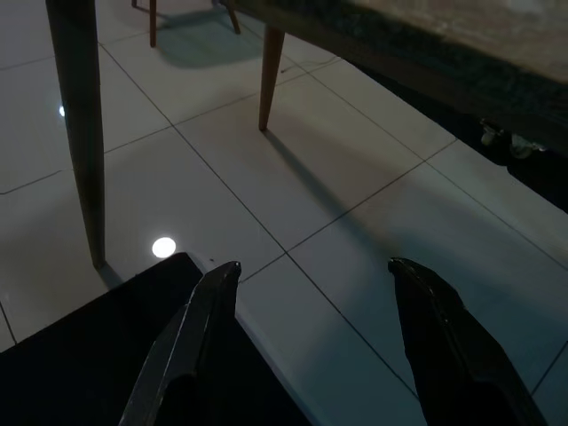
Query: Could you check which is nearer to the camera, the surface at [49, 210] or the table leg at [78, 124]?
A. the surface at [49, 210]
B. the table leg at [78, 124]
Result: B
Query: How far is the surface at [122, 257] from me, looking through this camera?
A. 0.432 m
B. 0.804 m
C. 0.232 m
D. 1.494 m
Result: B
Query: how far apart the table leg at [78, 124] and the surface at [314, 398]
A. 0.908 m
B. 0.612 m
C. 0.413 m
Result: B
